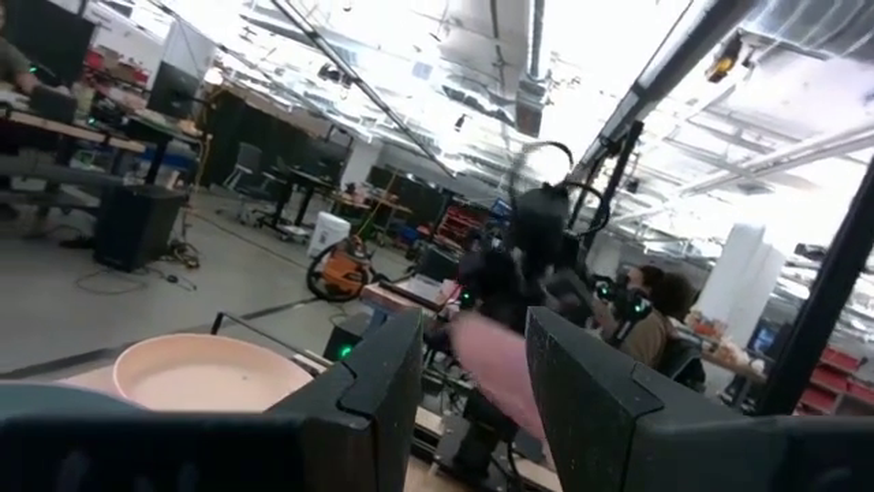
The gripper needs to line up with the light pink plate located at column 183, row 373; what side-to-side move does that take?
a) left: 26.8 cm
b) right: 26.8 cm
a
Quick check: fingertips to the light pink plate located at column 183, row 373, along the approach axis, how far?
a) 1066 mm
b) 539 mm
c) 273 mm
c
